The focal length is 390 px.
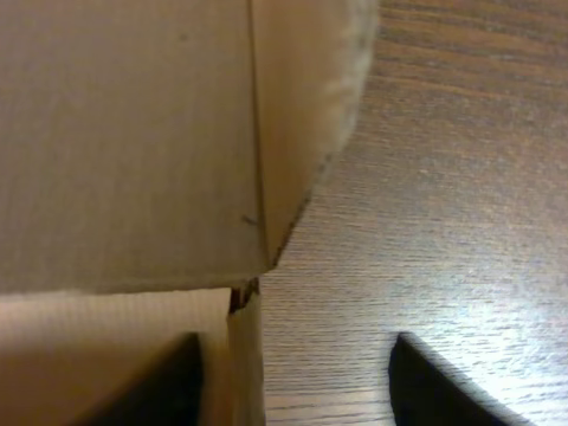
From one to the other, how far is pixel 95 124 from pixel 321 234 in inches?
3.67

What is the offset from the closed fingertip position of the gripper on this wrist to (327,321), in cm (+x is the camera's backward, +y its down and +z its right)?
(-7.2, 1.3, 1.5)

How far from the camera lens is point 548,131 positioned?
0.504ft

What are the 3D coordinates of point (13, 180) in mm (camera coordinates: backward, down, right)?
(-141, -12, -96)

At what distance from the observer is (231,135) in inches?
5.61

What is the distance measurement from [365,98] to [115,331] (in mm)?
135

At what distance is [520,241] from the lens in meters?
0.17

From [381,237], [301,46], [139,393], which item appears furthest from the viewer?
[381,237]

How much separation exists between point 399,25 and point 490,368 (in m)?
0.16

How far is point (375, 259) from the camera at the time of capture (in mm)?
162

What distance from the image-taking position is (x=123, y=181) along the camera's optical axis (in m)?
0.14

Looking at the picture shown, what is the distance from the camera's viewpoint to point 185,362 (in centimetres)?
7.5

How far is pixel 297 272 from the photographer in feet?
0.53

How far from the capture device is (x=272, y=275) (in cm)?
16.0

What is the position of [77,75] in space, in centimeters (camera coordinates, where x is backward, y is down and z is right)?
(-13.5, -4.7, -7.0)

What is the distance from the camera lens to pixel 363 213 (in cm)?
15.7

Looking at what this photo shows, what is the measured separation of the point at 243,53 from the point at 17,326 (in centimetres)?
13.5

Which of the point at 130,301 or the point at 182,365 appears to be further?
the point at 130,301

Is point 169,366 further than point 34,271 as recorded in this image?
No

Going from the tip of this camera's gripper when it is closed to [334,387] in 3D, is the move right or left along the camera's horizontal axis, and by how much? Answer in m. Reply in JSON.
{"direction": "right", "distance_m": 0.019}

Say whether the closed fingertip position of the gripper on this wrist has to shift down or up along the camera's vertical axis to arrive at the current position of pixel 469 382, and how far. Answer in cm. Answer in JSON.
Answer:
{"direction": "down", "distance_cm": 4.9}

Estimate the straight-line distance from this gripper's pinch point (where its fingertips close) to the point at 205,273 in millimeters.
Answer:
71

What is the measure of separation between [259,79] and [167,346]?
11.4 cm

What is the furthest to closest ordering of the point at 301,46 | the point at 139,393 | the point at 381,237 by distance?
the point at 381,237 → the point at 301,46 → the point at 139,393

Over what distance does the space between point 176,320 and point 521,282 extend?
154 mm

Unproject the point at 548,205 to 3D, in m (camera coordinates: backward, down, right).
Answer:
(-0.162, -0.003, 0.116)
